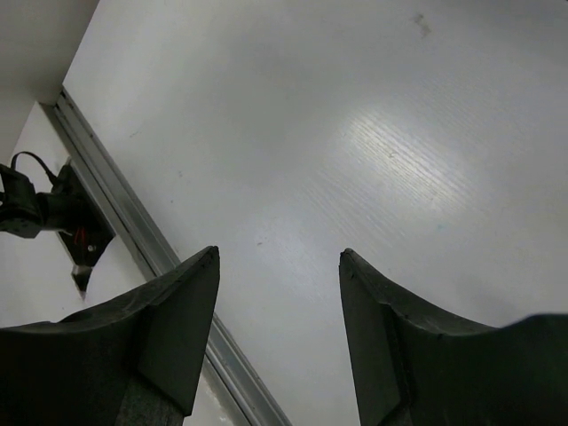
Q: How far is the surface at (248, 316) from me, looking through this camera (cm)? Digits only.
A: 40.3
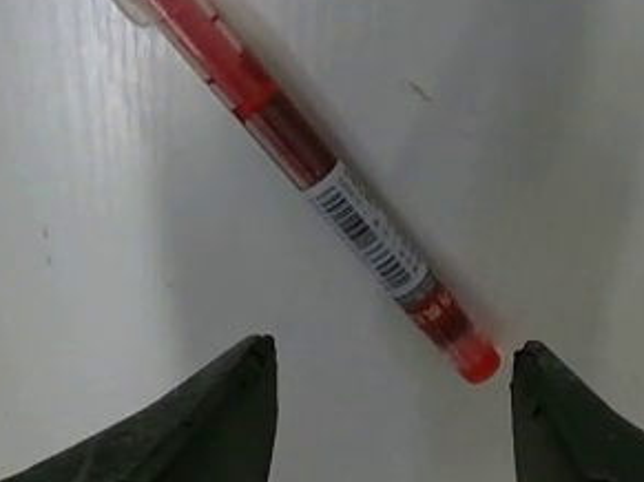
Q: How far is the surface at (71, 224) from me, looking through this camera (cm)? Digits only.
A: 19.2
